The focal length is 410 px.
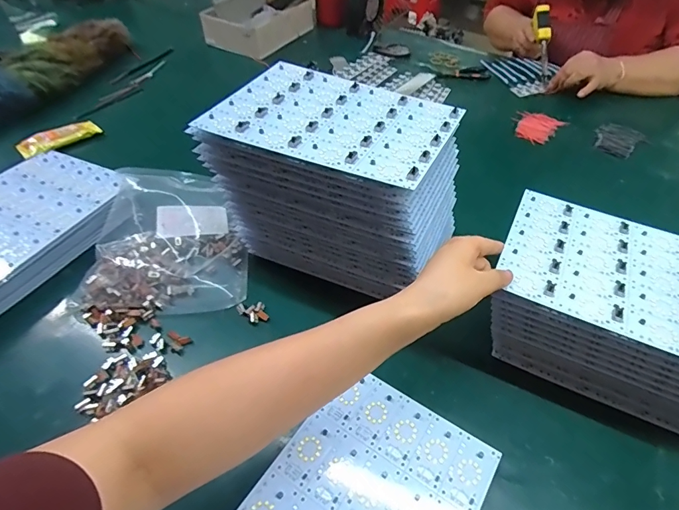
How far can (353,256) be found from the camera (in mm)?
468

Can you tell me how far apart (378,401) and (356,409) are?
2.3 centimetres

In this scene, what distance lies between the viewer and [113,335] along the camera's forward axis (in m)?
0.476

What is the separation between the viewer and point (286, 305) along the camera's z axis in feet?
1.717

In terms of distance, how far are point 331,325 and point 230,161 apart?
0.221 meters

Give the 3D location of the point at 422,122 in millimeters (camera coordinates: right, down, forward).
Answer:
(87, -138, 420)

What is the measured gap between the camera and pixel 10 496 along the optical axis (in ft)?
0.735

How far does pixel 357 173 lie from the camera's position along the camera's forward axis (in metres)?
0.361

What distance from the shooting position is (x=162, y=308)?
1.651ft

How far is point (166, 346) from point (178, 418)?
0.212 meters

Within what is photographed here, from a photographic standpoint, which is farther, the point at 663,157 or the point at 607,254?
the point at 663,157

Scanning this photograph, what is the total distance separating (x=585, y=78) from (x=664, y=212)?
1.094 feet

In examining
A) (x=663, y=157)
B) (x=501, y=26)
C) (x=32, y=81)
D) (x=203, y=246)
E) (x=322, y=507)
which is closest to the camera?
(x=322, y=507)

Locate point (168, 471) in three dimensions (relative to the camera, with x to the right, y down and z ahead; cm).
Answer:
(-10.7, 13.7, 27.2)

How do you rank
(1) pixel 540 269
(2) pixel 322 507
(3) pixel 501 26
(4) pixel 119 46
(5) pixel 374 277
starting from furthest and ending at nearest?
(3) pixel 501 26, (4) pixel 119 46, (5) pixel 374 277, (1) pixel 540 269, (2) pixel 322 507

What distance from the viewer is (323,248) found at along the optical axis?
1.565 ft

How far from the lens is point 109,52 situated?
91.7 cm

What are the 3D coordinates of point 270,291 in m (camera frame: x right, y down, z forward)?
(-0.085, 0.046, 0.528)

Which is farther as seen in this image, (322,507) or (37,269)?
(37,269)

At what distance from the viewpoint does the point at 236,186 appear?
1.545 feet

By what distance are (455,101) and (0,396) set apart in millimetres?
827

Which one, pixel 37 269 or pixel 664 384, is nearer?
pixel 664 384

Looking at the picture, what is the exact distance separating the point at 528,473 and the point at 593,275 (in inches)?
7.76
